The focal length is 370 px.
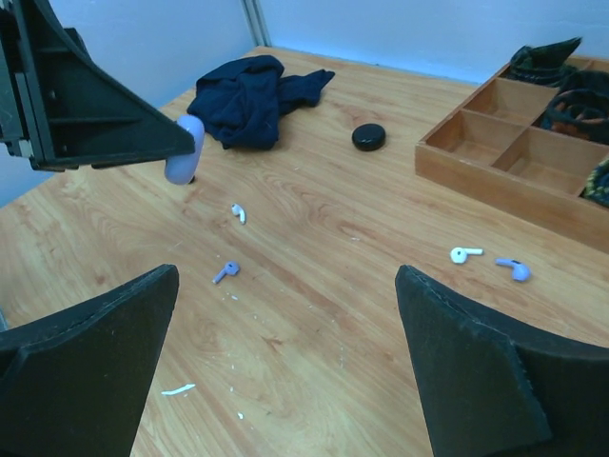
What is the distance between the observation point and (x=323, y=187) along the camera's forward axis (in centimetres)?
50.2

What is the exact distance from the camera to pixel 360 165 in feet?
1.686

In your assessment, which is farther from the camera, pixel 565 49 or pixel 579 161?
pixel 565 49

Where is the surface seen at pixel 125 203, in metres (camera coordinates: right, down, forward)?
(-0.279, -0.036, 0.581)

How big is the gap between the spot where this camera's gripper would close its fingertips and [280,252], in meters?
0.291

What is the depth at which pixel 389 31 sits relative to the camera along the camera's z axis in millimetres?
665

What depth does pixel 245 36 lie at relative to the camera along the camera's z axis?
2.949 feet

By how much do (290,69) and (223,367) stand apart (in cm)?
62.4

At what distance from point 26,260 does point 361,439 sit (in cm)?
53.1

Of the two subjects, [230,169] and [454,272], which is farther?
[230,169]

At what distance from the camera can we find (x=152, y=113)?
22.5 centimetres

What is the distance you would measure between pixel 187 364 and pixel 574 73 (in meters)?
0.529

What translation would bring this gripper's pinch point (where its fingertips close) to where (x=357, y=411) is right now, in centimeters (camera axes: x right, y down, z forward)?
(5.3, 13.4, 15.6)

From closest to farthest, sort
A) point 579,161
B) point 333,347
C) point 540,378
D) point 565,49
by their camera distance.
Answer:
point 540,378, point 333,347, point 579,161, point 565,49

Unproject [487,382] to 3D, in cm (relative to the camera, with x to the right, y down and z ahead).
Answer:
(4.0, 3.3, 7.8)

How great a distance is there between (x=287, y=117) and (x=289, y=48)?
13.08 inches

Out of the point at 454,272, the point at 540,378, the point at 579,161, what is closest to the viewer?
the point at 540,378

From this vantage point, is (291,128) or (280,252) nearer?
(280,252)

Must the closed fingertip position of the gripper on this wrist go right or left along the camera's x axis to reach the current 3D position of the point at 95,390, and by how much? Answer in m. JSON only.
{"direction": "left", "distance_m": 0.045}

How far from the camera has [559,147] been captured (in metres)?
0.403

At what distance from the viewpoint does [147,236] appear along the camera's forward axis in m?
0.515

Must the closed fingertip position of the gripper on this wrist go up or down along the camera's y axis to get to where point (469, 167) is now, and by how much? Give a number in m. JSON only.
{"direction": "up", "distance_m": 0.084}

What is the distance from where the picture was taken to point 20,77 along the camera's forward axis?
18.9cm

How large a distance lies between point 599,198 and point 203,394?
0.406 metres

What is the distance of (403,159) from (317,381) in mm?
313

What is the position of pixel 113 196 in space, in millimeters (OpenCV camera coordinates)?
(-307, -48, 601)

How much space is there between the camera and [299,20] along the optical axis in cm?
80.1
